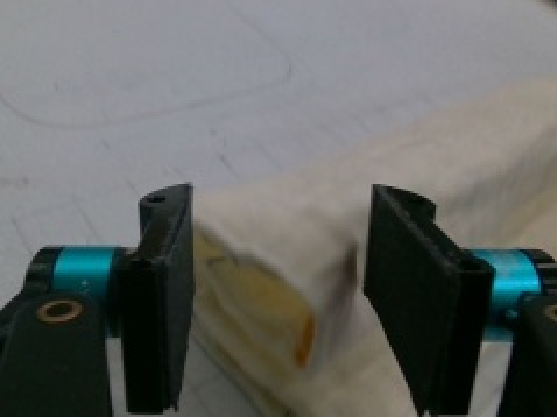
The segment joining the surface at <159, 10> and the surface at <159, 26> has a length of 0.018m.
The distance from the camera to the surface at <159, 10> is 0.265m.
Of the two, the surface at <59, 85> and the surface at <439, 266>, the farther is the surface at <59, 85>.
